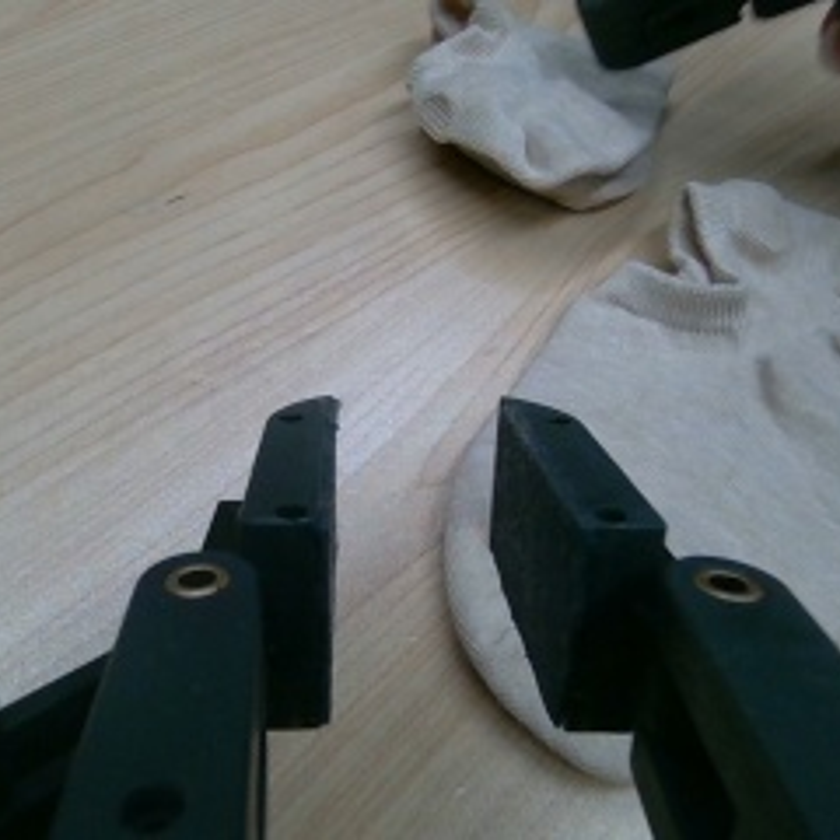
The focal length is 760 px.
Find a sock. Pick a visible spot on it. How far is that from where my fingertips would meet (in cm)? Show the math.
Where the fingertips would meet: pixel (408, 471), depth ≈ 11.4 cm
Sock: pixel (551, 117), depth ≈ 21.4 cm
Forward = object depth - fingertip depth = 21.4 - 11.4 = 10.0 cm
Right of the fingertips ≈ 4.9 cm
Down from the fingertips ≈ -9.3 cm
Total distance = √(forward² + right² + down²) = √(10.0² + 4.9² + (-9.3)²) = 14.5 cm
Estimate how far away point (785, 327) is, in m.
0.193
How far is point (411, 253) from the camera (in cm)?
20.6
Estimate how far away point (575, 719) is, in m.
0.079
